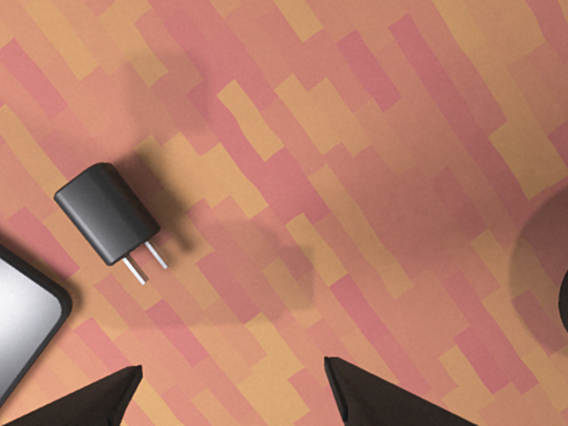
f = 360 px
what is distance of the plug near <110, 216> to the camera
15.0 cm
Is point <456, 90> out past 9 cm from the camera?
Yes
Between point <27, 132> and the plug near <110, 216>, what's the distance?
6.1 cm
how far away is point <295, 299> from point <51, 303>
11.6 cm
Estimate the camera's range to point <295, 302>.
18.2 cm
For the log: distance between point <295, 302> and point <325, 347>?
2.9 cm
